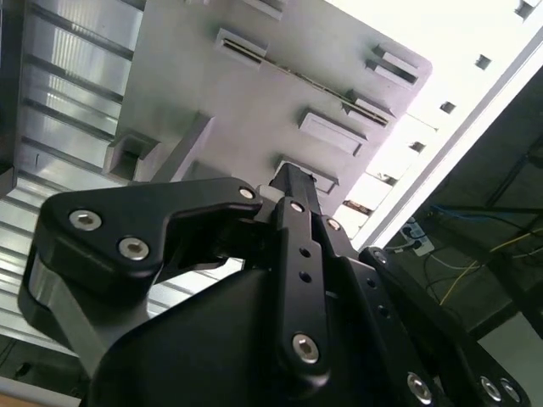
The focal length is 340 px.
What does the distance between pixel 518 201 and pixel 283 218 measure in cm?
143.8

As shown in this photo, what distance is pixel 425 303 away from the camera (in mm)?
106

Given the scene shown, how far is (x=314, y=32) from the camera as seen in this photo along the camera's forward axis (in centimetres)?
24.9

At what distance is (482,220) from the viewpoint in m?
1.26

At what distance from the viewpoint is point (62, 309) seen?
73mm

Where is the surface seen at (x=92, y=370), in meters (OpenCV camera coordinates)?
(-0.035, 0.033, 0.065)

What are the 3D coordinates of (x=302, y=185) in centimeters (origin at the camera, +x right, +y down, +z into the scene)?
(1.5, -0.7, 15.4)

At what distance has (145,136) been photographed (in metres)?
0.30

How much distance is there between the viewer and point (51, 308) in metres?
0.08

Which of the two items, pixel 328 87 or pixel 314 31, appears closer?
pixel 314 31

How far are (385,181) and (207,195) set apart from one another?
255 millimetres

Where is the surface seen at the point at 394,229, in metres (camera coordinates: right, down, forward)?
(0.129, 0.029, 0.348)

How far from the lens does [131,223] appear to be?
0.08 meters

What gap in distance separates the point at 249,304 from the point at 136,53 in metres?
0.25

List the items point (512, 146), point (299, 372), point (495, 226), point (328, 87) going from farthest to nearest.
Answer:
point (495, 226) → point (512, 146) → point (328, 87) → point (299, 372)

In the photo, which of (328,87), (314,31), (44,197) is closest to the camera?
(314,31)

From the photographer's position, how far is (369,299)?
88mm

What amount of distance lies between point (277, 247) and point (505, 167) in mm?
1357

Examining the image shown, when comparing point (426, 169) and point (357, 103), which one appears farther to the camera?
point (426, 169)

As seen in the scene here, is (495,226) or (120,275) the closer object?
(120,275)

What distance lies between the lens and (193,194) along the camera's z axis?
102 millimetres

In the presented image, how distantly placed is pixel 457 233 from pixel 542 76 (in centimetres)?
58.9

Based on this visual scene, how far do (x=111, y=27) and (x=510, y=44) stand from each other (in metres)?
0.31
